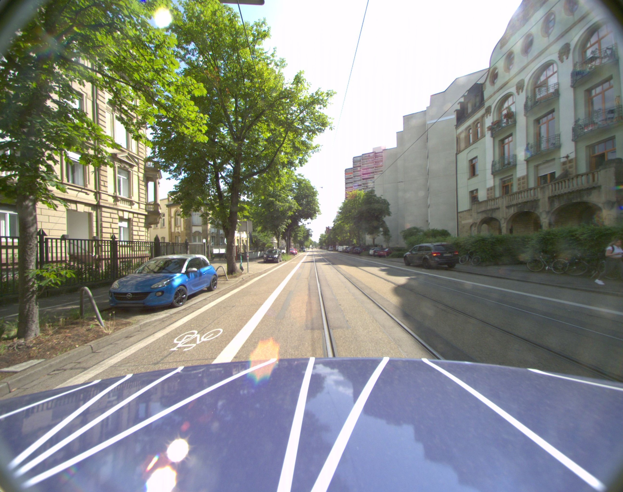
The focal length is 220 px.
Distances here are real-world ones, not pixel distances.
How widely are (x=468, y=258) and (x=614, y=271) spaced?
8599 millimetres

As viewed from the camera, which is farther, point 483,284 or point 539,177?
point 539,177

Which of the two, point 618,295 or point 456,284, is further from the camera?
point 456,284

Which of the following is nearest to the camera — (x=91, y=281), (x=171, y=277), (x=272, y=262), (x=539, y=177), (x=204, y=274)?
(x=171, y=277)

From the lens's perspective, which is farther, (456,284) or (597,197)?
(597,197)

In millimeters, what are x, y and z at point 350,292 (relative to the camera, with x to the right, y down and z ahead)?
(1392, 1627, 8074)

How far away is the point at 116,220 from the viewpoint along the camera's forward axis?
16.2m

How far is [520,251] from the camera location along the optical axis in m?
14.3

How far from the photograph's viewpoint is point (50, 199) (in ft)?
11.8

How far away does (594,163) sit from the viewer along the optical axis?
1343 centimetres

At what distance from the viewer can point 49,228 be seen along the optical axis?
12.2 m

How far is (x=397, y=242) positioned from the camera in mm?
53298

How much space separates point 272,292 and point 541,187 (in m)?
18.7

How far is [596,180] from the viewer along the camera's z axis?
38.5ft

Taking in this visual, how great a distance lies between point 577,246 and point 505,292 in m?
5.22

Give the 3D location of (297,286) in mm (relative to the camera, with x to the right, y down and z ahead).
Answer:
(-673, 1659, 9441)

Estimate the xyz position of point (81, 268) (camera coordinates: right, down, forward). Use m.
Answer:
(-9.06, 0.80, 8.58)

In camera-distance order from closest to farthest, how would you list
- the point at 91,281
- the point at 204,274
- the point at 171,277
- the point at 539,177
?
the point at 171,277, the point at 204,274, the point at 91,281, the point at 539,177

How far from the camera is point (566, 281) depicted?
8.84 meters

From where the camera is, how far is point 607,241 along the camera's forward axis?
8.32 meters

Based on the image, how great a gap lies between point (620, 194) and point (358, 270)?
13.6m

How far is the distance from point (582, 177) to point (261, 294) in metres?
18.4

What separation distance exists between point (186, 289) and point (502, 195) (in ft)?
82.9
